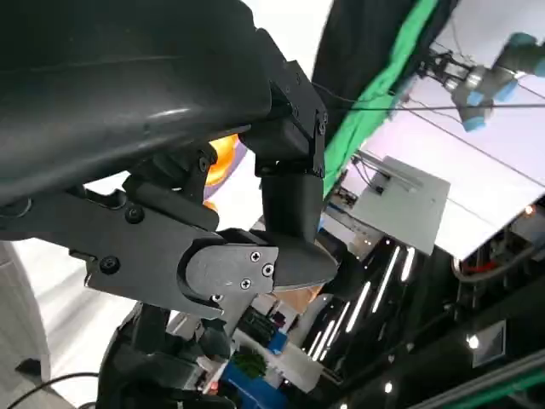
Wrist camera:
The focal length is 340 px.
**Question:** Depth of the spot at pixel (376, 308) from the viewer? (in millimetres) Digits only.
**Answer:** 4888

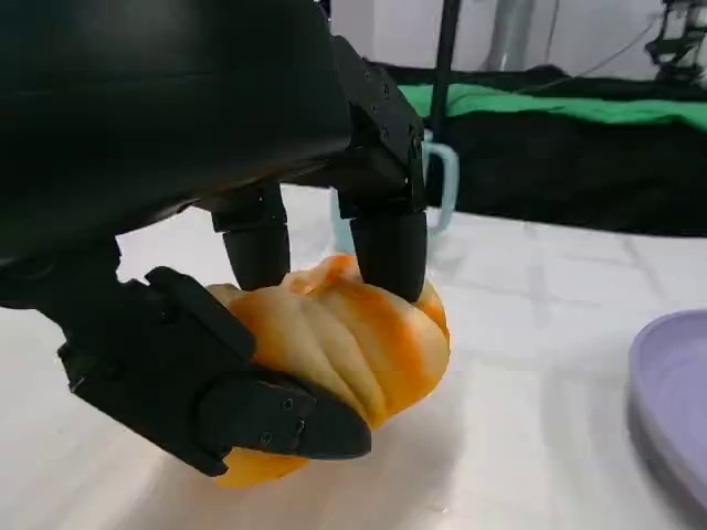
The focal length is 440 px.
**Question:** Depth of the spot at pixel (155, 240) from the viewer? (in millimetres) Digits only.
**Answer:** 356

